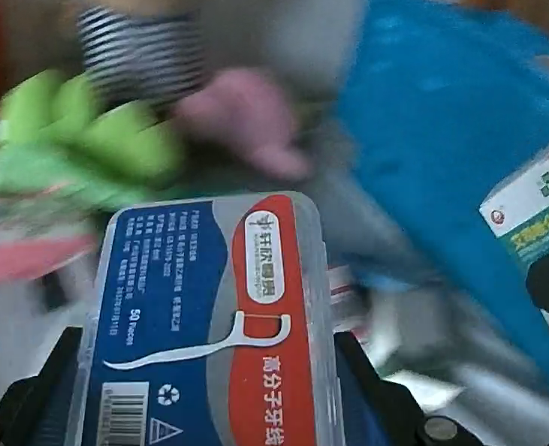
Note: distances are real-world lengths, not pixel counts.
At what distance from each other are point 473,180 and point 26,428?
477mm

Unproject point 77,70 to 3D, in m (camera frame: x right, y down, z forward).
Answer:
(-0.292, -0.233, 0.626)

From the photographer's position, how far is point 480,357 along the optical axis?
47.8 centimetres

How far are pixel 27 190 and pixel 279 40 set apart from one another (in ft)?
1.77

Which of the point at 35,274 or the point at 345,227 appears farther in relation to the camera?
the point at 345,227

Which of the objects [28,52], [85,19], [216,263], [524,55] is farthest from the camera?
[28,52]

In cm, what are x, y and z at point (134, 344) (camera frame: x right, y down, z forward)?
(-2.9, 2.6, 9.2)

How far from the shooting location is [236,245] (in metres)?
0.11

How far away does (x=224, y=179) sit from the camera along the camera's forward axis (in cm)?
61.5

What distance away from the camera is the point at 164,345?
0.09 m

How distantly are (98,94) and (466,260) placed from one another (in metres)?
0.46

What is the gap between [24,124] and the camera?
0.41 m

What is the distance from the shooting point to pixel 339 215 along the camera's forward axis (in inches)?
24.40

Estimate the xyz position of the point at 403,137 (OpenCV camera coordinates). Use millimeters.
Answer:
(153, -98, 521)

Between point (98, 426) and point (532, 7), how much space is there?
3.841 feet

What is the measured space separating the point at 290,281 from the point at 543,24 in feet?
4.01

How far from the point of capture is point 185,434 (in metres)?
0.08

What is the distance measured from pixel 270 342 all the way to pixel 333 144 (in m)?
0.70

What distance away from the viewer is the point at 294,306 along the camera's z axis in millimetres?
98

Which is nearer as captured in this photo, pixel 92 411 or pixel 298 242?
pixel 92 411

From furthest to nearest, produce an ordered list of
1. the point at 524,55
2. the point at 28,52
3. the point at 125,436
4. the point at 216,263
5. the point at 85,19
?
the point at 28,52 > the point at 85,19 > the point at 524,55 > the point at 216,263 > the point at 125,436

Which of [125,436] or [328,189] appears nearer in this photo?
[125,436]

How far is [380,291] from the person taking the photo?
46.5cm
